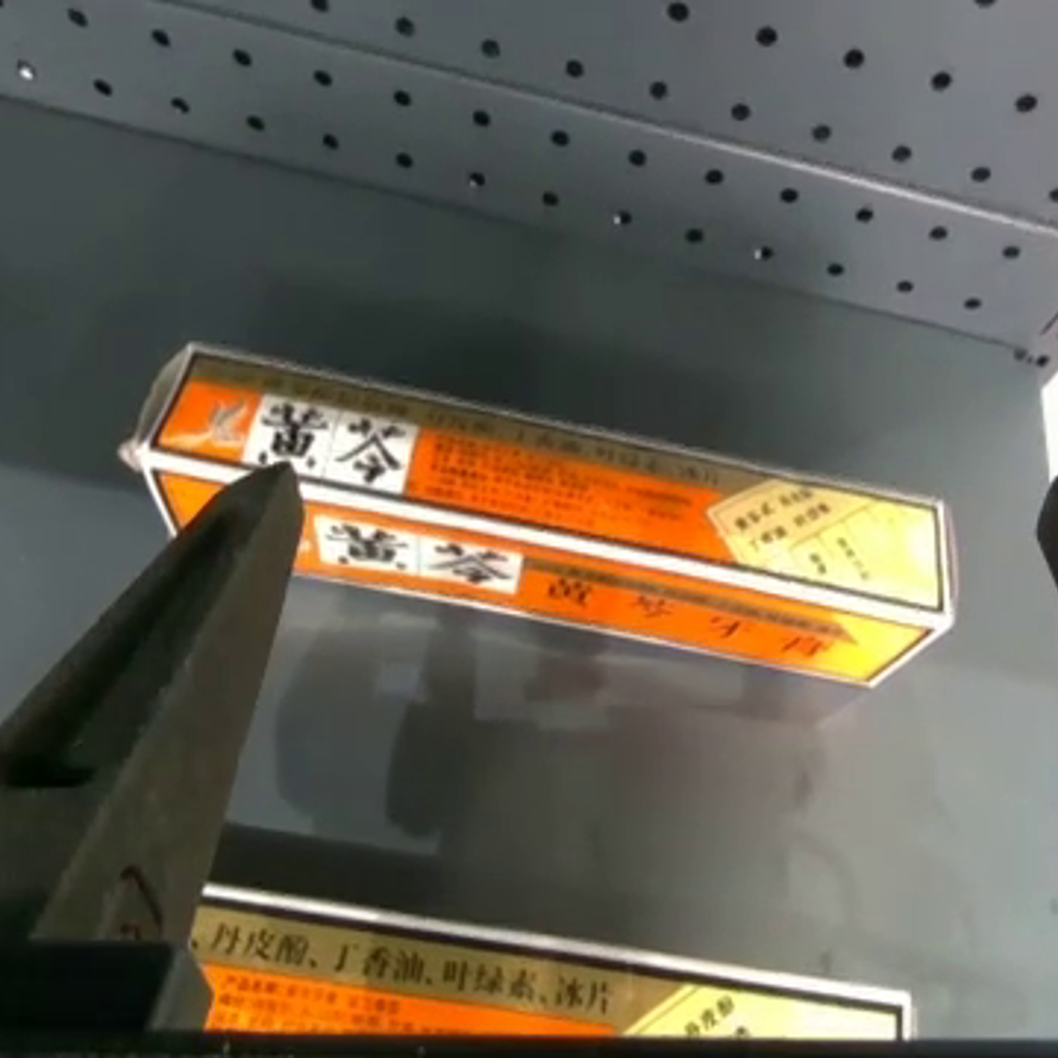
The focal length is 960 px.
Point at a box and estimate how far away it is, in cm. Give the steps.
Pixel: (492, 509)
Endpoints: (136, 436), (953, 606)
Apparent size = √((953 - 136)² + (606 - 436)²) = 834 px
Physical size ≈ 19.3 cm
Depth = focal length · physical size / apparent size = 960 · 19.3 / 834 = 22.2 cm
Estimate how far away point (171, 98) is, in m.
0.303
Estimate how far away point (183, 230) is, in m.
0.301
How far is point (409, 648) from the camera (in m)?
0.253
